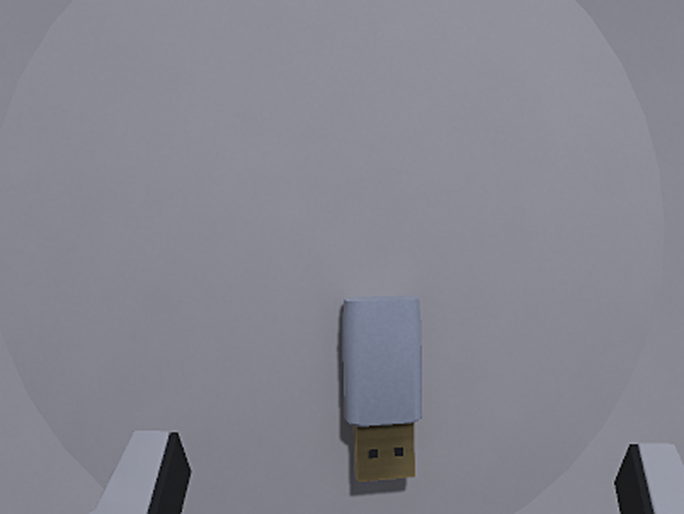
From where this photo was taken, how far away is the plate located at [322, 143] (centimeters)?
~15.2cm
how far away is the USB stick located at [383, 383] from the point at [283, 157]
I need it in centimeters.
~4.9cm
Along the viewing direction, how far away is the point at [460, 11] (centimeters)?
~15.4cm
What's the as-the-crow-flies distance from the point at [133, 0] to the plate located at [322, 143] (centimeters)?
~4.3cm
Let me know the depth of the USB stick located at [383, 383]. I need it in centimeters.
~14.8cm
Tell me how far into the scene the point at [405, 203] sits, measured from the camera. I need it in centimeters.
~15.5cm
